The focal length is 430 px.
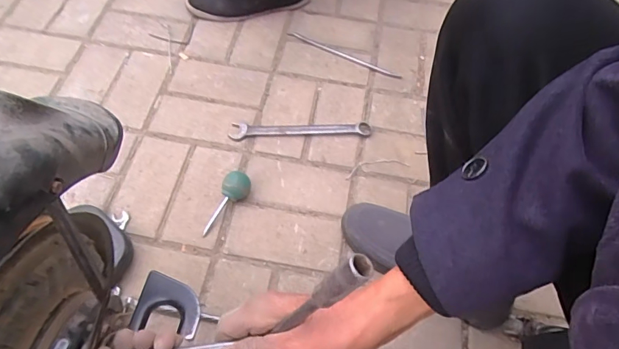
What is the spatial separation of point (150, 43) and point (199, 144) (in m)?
0.291

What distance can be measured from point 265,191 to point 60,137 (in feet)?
1.482

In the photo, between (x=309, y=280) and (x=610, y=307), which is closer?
(x=610, y=307)

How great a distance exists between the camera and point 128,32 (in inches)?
36.71

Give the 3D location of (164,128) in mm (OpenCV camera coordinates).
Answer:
(-275, -87, 812)

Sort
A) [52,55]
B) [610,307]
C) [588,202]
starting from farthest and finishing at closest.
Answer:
1. [52,55]
2. [588,202]
3. [610,307]

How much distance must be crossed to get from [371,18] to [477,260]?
0.824m

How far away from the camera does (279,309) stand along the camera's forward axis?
1.081 ft

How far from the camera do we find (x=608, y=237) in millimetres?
200

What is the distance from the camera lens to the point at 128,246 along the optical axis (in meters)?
0.674

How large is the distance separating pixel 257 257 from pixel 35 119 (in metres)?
0.436

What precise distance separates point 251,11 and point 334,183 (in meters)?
0.457

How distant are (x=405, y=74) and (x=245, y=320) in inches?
27.81

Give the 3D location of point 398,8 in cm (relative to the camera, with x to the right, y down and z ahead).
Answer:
(21.2, -39.4, 102.0)

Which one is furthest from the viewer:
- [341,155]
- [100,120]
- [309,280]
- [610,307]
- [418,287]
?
[341,155]

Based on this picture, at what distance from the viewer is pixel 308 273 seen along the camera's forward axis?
68.5 centimetres

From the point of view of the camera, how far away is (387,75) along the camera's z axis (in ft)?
2.958

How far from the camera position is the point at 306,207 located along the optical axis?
0.742 m

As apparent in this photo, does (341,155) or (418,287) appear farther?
(341,155)

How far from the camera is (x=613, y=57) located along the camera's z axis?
28.5 centimetres

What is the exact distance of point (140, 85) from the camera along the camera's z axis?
2.827ft

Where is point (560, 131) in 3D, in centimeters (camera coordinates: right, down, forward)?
(16.0, -2.7, 27.3)

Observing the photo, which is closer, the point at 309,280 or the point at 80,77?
the point at 309,280
